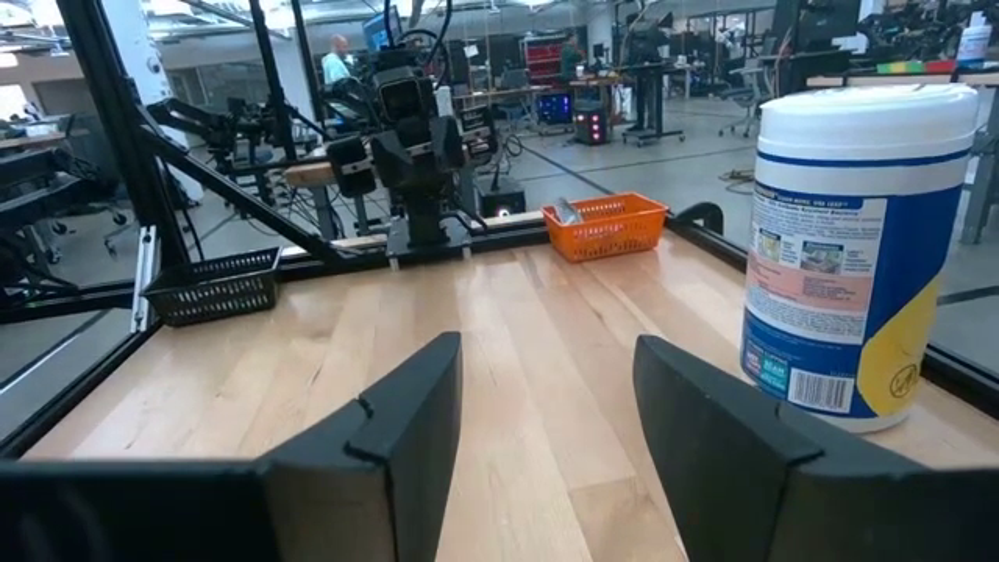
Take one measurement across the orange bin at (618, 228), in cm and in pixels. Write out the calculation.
True span ~ 15.3 cm
Edges: (549, 236), (663, 217)
Span in pixels = sqrt((663 - 549)**2 + (236 - 217)**2) = 116 px
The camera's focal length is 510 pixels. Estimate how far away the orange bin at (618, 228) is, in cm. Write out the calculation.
Depth = focal length * true span / span in pixels = 510 * 15.3 / 116 = 67.3 cm
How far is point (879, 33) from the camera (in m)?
2.783
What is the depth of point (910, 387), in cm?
32.5
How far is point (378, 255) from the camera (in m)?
0.738
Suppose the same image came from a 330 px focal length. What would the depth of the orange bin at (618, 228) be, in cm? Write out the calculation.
Depth = focal length * true span / span in pixels = 330 * 15.3 / 116 = 43.5 cm
